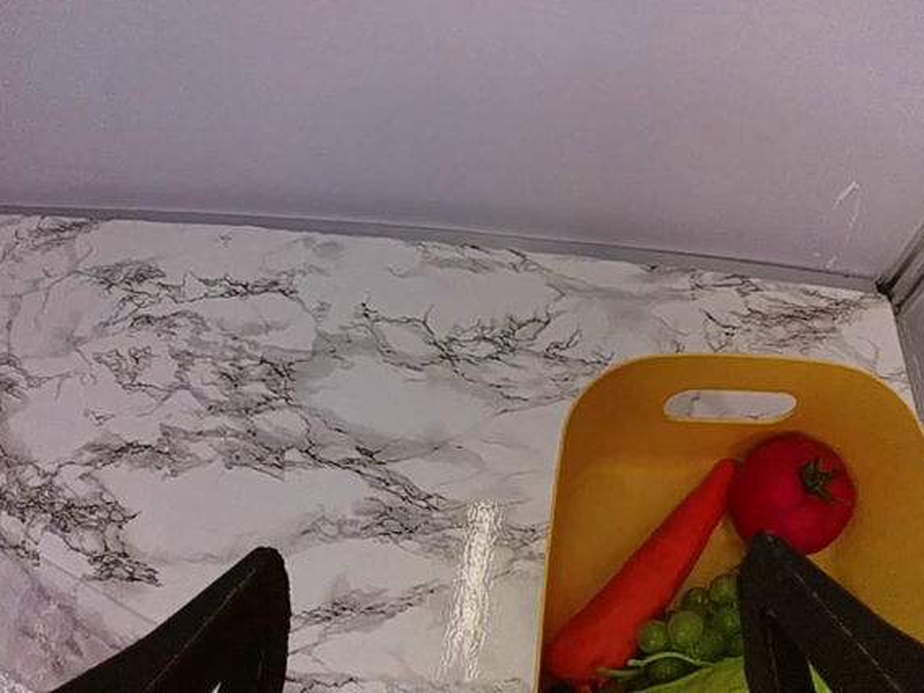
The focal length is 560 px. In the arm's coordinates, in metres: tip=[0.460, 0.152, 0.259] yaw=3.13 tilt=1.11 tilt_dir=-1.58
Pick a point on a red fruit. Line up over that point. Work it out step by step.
Red fruit: pixel (791, 493)
Spot straight below the gripper: (507, 642)
Offset right in the picture ≈ 0.160 m
Offset up in the picture ≈ 0.065 m
Picture right, in the arm's axes = (cos(yaw), sin(yaw)) = (cos(3.13), sin(3.13)) = (-1.000, 0.012)
Picture up, in the arm's axes = (-sin(yaw), cos(yaw)) = (-0.012, -1.000)
Move = offset right × picture right + offset up × picture up = 0.160 × (-1.000, 0.012) + 0.065 × (-0.012, -1.000) = (-0.161, -0.063) m
Target = tip + move = (0.460, 0.152) + (-0.161, -0.063) = (0.299, 0.089) m
Distance to move = √((-0.161)² + (-0.063)²) = 0.173 m
Lined up already (within 0.02 m)? 0.173 ≥ 0.02, so no
